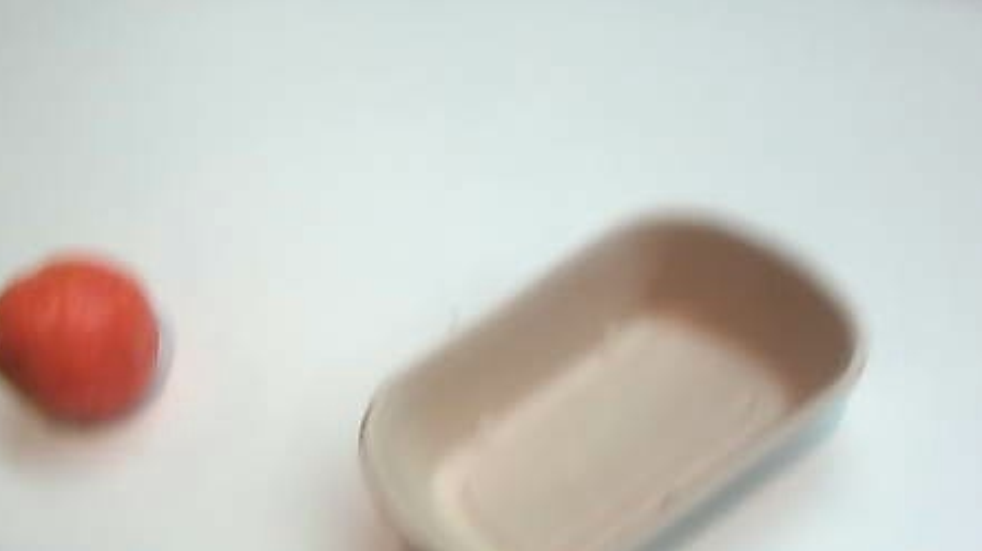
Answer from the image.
[INFO] length estimate for the beige paper lunchbox: 18.7 cm
